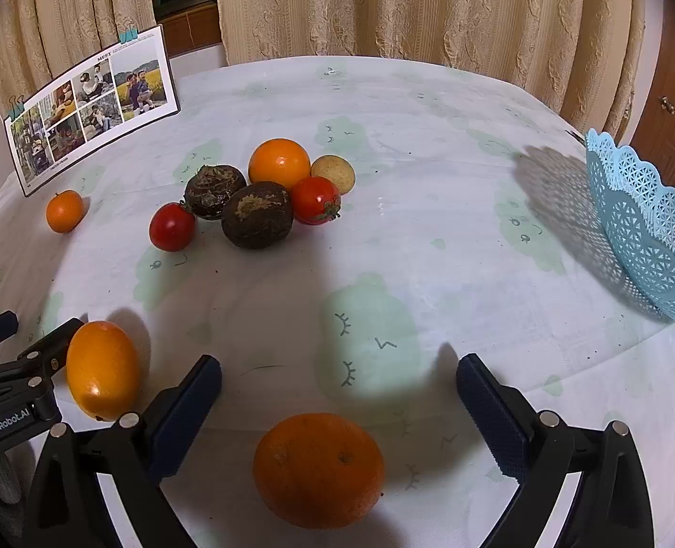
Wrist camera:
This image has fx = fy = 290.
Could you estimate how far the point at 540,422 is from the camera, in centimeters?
About 5.8 centimeters from the camera.
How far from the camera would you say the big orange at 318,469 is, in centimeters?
I'd say 6.5 centimeters.
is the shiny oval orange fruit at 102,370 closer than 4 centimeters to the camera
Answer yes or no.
No.
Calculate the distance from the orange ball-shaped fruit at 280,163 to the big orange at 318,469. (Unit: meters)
The distance is about 0.146 meters.
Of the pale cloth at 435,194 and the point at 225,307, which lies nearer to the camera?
The point at 225,307, it seems.
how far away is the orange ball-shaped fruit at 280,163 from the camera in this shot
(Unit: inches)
Approximately 6.0 inches.
